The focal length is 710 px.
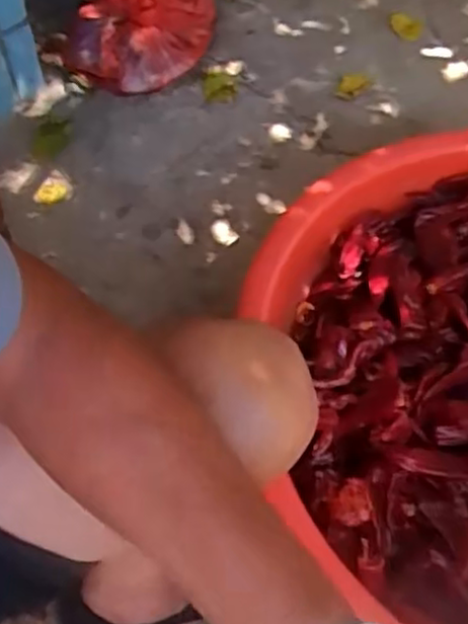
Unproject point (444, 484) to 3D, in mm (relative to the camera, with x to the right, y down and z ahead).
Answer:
(182, 147, 650)

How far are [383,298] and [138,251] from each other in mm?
399

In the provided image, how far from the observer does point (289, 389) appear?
381 mm

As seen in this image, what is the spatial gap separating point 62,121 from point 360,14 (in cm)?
55.6

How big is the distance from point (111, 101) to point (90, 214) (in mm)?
219

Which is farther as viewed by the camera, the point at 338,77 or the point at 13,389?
the point at 338,77

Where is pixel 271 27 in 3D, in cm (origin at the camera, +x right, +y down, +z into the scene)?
(6.7, -49.2, 117.7)

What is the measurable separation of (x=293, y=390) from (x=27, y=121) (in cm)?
87.3

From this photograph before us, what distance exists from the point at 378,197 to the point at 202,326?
0.459 metres

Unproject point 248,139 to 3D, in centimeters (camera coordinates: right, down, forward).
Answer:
(2.3, -26.6, 106.7)

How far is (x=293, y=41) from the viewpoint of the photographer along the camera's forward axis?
1167 millimetres

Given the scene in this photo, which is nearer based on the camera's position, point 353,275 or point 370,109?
point 353,275

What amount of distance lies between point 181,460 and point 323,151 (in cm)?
83.6

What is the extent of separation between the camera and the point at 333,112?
3.558 ft

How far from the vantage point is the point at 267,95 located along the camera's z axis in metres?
1.107

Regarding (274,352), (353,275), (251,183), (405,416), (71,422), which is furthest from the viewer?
(251,183)

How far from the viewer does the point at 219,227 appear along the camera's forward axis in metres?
0.999

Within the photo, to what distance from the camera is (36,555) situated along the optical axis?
0.425 metres

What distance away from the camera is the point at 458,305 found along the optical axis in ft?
2.315

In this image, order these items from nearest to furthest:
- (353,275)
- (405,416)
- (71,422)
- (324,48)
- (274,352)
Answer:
(71,422), (274,352), (405,416), (353,275), (324,48)

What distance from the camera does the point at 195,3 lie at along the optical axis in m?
1.120

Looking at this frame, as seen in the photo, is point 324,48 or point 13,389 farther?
point 324,48

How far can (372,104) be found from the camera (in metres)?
1.078
